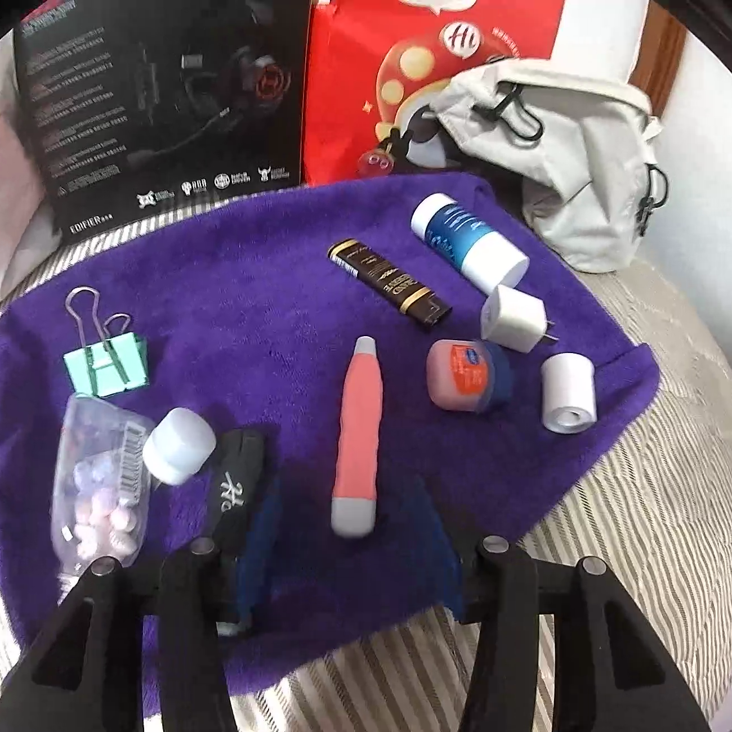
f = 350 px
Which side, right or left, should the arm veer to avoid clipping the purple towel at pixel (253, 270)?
Right.
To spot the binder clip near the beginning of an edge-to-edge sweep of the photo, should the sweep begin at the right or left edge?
Left.
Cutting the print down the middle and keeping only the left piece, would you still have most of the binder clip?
Yes.
